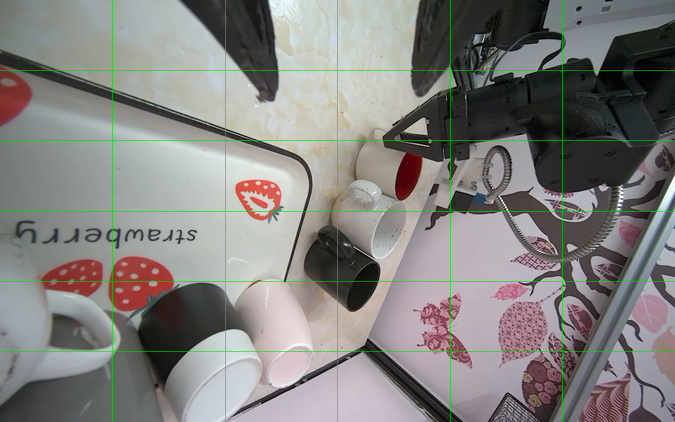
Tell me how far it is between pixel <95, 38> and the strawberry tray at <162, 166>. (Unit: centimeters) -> 8.2
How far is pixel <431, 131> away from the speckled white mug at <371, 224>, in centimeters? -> 13.1
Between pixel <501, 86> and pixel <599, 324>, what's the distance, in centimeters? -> 53.7
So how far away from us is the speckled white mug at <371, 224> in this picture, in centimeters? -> 32.7
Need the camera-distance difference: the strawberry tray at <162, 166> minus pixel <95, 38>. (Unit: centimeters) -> 4.7
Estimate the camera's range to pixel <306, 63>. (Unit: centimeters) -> 26.7
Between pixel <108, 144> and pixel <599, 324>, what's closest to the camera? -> pixel <108, 144>
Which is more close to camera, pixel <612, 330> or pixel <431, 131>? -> pixel <431, 131>
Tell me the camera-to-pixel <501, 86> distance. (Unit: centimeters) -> 25.0
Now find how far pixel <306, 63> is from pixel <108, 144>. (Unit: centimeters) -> 19.6
